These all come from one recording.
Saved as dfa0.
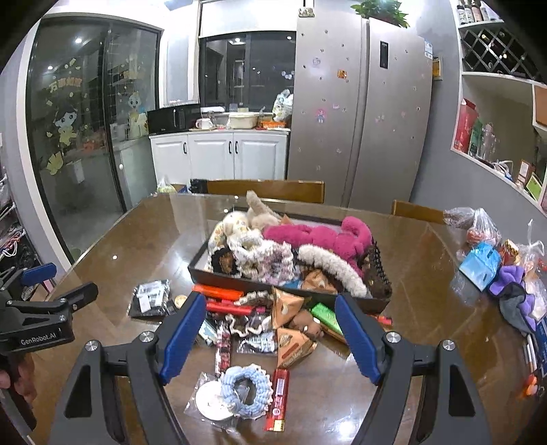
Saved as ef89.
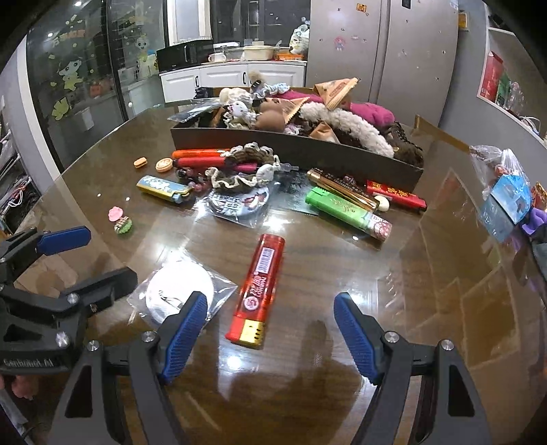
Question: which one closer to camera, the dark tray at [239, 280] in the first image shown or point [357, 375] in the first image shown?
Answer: point [357, 375] in the first image shown

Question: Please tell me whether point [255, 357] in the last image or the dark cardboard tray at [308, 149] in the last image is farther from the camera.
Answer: dark cardboard tray at [308, 149] in the last image

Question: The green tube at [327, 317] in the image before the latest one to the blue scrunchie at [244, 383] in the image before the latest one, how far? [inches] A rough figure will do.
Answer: 6

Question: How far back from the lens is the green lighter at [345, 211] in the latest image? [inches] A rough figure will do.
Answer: 7

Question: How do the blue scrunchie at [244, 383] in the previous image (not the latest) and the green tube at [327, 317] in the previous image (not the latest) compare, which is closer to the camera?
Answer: blue scrunchie

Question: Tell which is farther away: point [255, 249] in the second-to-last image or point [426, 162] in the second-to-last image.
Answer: point [426, 162] in the second-to-last image

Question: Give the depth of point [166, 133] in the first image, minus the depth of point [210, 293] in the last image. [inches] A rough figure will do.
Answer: 59

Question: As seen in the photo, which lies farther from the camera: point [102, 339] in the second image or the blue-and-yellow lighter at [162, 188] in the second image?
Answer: blue-and-yellow lighter at [162, 188] in the second image

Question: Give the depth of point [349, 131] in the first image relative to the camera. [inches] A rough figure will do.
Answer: 43

